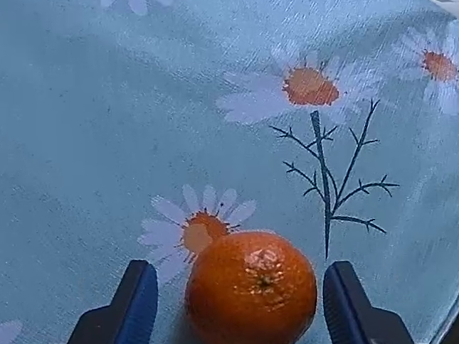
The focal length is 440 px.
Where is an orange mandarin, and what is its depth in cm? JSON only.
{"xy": [252, 296], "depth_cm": 10.4}
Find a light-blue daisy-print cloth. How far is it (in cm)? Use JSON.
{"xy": [108, 77], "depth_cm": 15.5}
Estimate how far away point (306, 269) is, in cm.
11.2
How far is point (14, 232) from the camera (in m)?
0.12
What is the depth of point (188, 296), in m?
0.11
